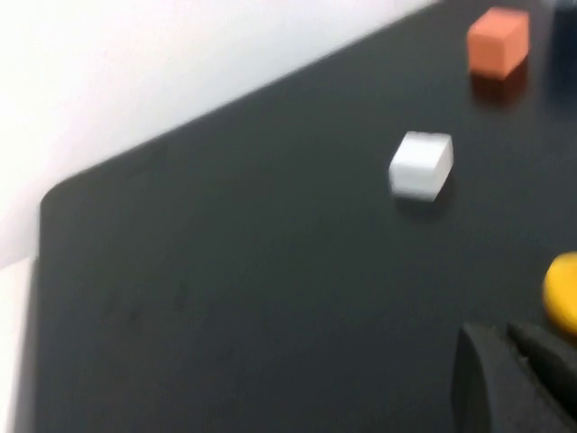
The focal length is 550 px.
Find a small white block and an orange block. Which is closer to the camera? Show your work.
Small white block: pixel (420, 165), depth ≈ 39.6 cm
Orange block: pixel (498, 41), depth ≈ 46.9 cm
Depths: 39.6 < 46.9
Closer to the camera: small white block
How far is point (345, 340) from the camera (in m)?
0.340
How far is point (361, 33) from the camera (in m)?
0.614
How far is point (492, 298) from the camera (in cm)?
33.2
